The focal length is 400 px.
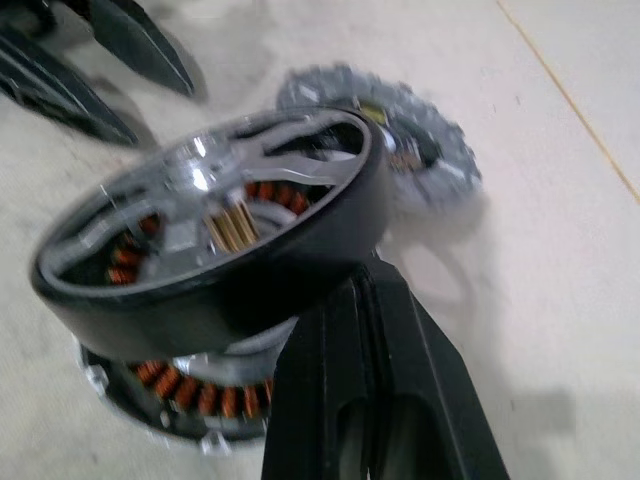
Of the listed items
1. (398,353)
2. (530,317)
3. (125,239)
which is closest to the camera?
(398,353)

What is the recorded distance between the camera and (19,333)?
0.449ft

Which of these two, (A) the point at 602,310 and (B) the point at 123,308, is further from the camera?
(A) the point at 602,310

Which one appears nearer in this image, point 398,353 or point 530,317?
point 398,353

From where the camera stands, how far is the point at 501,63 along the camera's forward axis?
0.251 meters

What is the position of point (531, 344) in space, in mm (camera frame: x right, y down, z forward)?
(85, 41, 154)

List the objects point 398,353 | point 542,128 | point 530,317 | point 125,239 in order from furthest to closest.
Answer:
point 542,128, point 530,317, point 125,239, point 398,353

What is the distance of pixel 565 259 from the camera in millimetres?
177

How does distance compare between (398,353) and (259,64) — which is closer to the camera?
(398,353)

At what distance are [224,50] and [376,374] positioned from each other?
0.216m

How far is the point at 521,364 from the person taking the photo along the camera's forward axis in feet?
0.491

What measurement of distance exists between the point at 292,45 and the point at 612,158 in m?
0.193

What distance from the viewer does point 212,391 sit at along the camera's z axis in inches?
4.36

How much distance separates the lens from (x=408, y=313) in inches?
2.68

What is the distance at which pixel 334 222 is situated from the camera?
70 millimetres

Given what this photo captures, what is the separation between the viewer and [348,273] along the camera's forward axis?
76 mm

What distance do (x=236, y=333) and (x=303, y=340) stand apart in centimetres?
1.2

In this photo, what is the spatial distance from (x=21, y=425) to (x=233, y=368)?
0.245 feet

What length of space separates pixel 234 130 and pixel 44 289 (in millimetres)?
73

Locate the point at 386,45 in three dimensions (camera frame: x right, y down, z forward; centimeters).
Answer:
(4.5, -12.4, 24.9)

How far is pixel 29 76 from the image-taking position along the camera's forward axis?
137 millimetres

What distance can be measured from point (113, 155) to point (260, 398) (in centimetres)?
13.0

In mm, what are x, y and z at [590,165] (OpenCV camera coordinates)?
(148, -40, 210)
